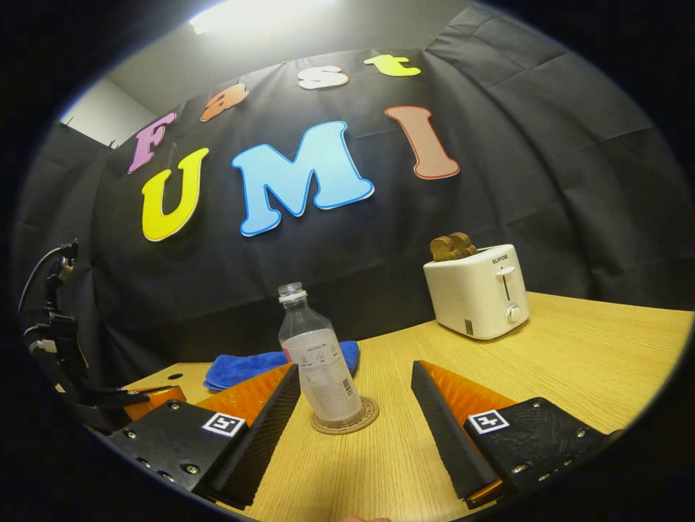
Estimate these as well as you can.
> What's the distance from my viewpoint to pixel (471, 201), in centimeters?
I'd estimate 54.2cm.
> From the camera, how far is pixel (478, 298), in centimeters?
Close to 31.5cm.
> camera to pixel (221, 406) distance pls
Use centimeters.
Approximately 7.4cm.
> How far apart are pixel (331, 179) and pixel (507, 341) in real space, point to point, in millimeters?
roughly 558mm
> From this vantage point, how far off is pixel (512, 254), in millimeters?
Somewhere near 309mm.
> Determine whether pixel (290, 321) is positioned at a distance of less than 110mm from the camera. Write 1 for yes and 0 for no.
0
